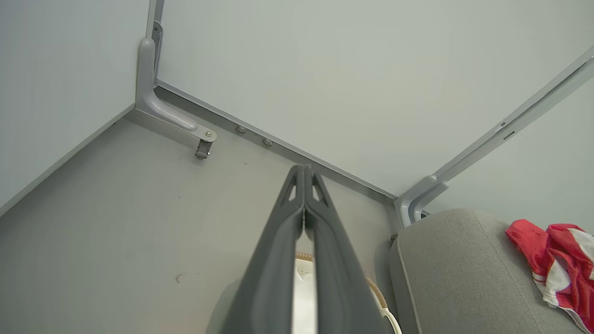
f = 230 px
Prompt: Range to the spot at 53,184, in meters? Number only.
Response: 0.449

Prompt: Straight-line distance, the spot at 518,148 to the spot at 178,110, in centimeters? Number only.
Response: 117.4

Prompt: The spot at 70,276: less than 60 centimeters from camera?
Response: Yes.

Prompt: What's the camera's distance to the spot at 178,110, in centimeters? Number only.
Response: 76.7

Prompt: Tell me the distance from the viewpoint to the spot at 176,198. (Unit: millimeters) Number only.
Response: 572

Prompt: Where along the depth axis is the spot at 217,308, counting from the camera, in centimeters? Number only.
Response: 46.3

